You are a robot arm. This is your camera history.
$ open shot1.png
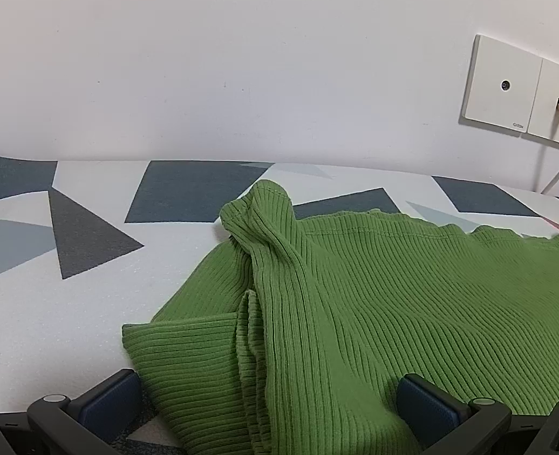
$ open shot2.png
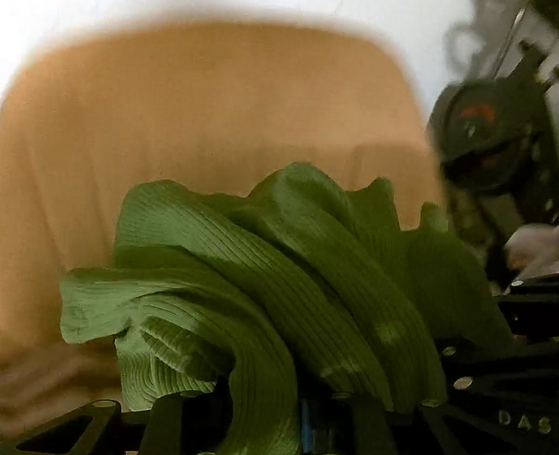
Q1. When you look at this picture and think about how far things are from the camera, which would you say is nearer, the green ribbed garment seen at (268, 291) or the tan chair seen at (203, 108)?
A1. green ribbed garment

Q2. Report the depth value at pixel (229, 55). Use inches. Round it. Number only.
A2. 13

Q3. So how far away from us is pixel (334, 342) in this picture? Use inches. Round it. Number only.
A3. 5

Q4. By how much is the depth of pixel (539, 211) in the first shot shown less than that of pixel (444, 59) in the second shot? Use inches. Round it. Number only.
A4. 38

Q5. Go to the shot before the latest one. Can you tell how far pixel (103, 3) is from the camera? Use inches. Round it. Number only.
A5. 11

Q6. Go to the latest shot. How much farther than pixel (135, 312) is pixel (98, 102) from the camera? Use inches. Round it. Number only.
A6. 7

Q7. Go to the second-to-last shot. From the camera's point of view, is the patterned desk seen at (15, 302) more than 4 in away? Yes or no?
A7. yes

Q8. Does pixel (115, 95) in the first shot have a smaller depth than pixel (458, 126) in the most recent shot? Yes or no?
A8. yes

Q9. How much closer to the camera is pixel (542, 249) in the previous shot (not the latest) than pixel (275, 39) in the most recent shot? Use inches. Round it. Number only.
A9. 4

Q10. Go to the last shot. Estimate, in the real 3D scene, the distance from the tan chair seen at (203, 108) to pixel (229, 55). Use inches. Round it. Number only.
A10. 2

